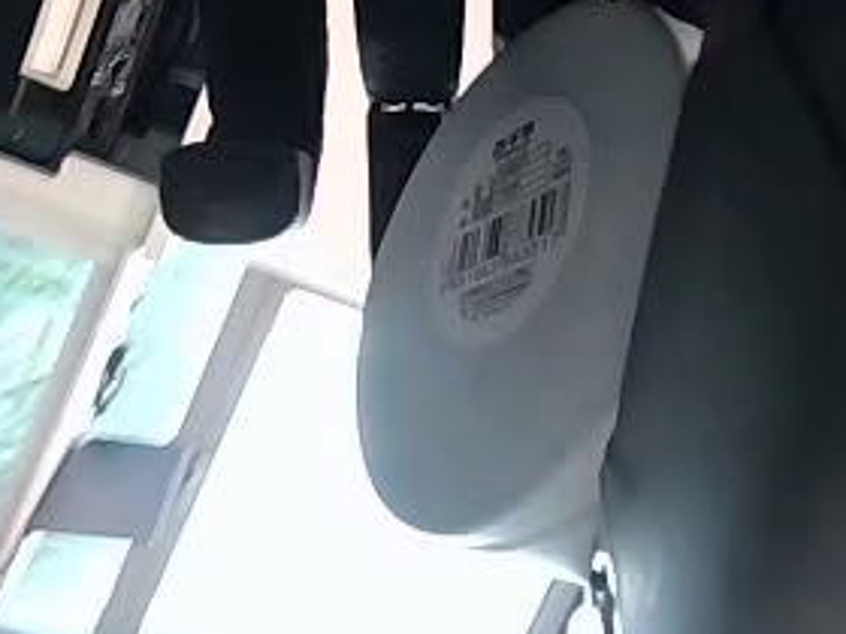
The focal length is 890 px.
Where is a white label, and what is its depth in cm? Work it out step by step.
Position in the image: (509, 203)
Edges: (471, 344), (552, 101)
Apparent size = sqrt((552 - 471)^2 + (344 - 101)^2) = 256 px
Real size: about 2.7 cm
Depth = focal length * real size / apparent size = 890 * 2.7 / 256 = 9.4 cm
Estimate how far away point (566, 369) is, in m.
0.08
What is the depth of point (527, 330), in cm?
8.8
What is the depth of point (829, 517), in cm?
5.2
